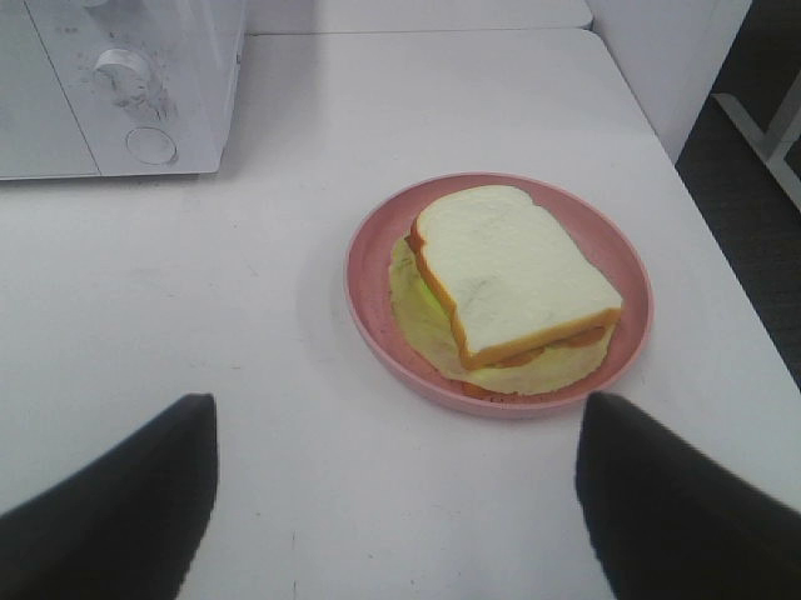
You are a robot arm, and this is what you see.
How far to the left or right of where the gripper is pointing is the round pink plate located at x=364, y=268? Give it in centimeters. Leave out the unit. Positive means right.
-1.9
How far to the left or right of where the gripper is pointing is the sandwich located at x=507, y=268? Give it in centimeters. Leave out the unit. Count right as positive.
+7.6
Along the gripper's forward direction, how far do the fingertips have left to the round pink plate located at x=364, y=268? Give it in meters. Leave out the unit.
0.317
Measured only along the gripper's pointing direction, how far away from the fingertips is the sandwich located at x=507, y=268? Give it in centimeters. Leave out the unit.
28.2
